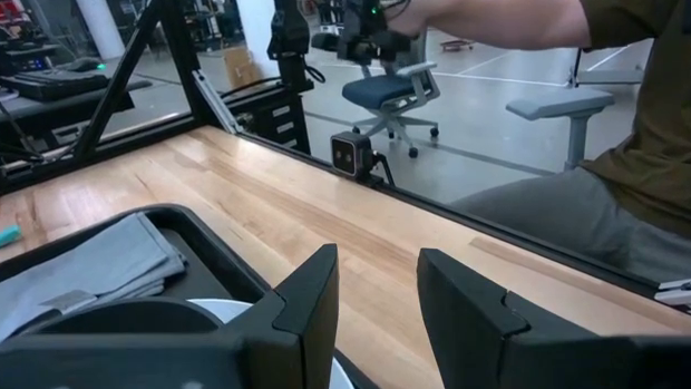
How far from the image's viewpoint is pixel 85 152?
0.609 metres

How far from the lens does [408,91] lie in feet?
7.462

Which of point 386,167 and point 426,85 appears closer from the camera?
point 386,167

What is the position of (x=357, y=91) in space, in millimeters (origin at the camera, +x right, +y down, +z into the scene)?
(76, -661, 2334)

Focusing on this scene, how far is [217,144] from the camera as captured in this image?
2.061ft

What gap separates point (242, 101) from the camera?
773 millimetres

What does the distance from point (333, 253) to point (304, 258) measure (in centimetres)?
23.8

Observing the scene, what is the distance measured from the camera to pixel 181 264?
0.329 metres

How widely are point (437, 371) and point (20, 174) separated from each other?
680 mm

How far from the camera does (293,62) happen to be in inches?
32.53

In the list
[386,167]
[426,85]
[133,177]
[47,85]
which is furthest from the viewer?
[426,85]

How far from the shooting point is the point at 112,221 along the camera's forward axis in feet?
1.298

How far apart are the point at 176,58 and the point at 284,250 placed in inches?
19.84

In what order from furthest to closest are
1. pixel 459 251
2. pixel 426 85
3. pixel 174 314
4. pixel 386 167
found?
pixel 426 85, pixel 386 167, pixel 459 251, pixel 174 314

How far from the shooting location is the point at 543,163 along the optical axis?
78.69 inches

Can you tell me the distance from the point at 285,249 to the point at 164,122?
1.683 feet

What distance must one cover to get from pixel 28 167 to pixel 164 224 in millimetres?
375

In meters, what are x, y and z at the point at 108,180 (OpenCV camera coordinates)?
(-0.366, -0.022, 0.553)

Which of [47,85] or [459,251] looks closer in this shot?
[459,251]

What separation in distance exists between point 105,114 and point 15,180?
0.543 feet

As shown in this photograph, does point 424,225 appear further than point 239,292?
Yes

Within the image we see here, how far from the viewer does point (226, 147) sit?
1.990ft

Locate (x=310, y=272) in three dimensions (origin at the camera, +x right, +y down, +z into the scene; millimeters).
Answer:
(-8, 18, 85)
